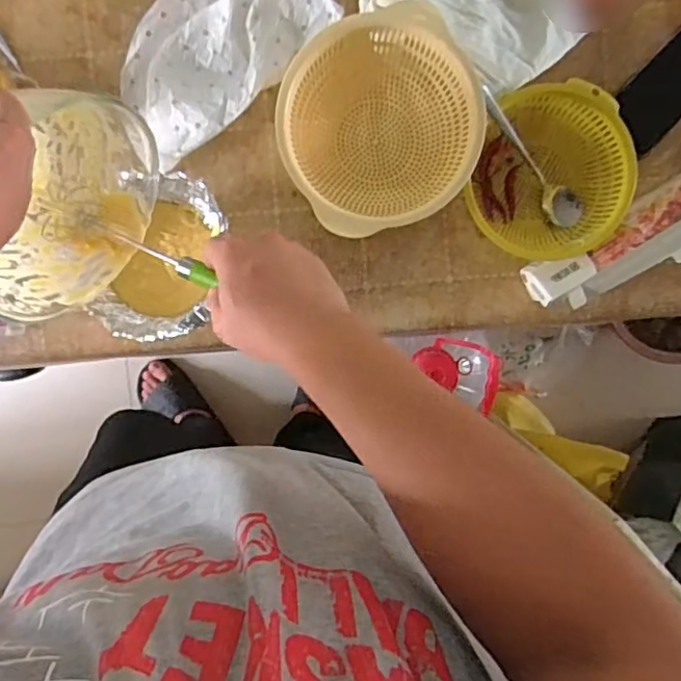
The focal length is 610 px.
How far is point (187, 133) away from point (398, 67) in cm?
25.0

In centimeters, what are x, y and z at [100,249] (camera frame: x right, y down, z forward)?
(-23.5, -8.9, 59.6)

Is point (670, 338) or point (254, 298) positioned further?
point (670, 338)

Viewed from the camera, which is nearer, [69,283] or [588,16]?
[69,283]

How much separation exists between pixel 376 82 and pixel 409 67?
4.1 cm

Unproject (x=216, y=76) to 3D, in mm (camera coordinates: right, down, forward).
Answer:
(-143, -306, 708)

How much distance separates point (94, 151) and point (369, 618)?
19.10 inches

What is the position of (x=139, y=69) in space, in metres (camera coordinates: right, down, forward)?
(-0.229, -0.310, 0.699)

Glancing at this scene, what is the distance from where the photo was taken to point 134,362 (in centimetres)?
126.9

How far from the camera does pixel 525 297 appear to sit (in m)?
0.734

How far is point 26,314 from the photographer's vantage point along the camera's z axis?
20.98 inches

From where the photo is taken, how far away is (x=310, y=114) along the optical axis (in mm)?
685

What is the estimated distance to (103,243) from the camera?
1.958ft

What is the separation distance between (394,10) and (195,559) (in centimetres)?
56.9

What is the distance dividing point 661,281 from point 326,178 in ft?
1.373

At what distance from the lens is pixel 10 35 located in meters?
0.706

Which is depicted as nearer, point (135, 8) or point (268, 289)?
point (268, 289)

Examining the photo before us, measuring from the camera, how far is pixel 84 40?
70.7cm

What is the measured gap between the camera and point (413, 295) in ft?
2.413

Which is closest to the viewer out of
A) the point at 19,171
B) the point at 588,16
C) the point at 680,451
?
the point at 19,171

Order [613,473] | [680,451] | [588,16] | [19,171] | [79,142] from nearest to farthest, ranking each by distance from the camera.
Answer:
[19,171], [79,142], [588,16], [613,473], [680,451]

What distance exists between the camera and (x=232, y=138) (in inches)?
28.34

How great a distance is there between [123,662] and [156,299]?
1.769ft
